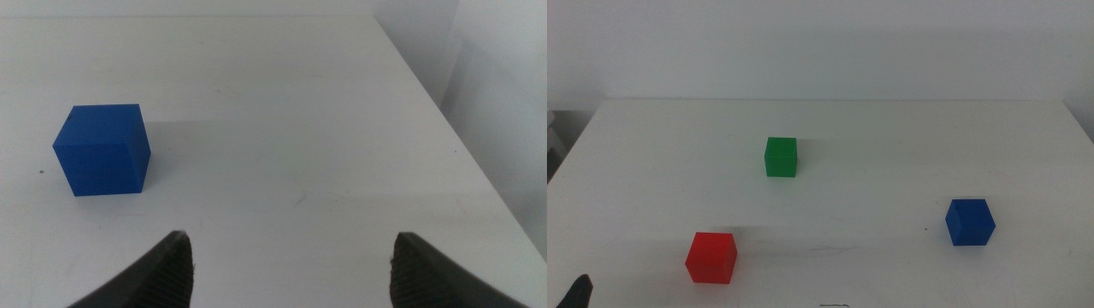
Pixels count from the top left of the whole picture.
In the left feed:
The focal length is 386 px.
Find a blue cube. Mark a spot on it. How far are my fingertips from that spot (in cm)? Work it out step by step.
Where the fingertips would meet: pixel (295, 256), depth ~ 11.9 cm
Blue cube: pixel (103, 149), depth ~ 27.5 cm
Forward = object depth - fingertip depth = 27.5 - 11.9 = 15.6 cm
Right of the fingertips ~ -12.7 cm
Down from the fingertips ~ -3.4 cm
Straight-line distance = sqrt(forward**2 + right**2 + down**2) = sqrt(15.6**2 + (-12.7)**2 + (-3.4)**2) = 20.4 cm
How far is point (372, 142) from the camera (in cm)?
36.2
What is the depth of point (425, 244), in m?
0.104
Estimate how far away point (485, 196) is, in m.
0.310
